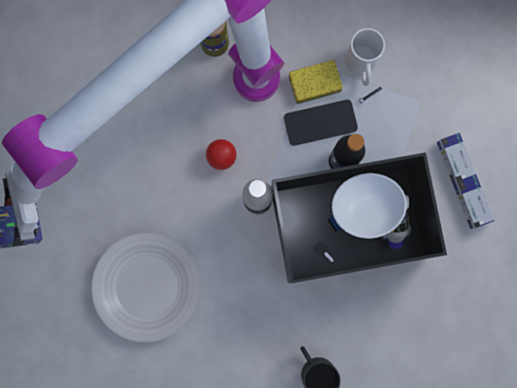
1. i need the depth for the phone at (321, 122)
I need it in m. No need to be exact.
About 1.6 m.
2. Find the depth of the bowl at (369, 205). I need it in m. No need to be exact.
About 1.5 m.
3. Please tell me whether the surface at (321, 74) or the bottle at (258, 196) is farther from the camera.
The surface at (321, 74).
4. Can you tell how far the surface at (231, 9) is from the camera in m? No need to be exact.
About 1.0 m.
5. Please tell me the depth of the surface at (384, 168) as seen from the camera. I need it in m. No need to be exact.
About 1.5 m.
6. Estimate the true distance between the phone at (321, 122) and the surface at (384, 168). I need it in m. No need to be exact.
About 0.2 m.
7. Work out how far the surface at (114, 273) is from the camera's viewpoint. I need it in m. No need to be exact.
About 1.6 m.
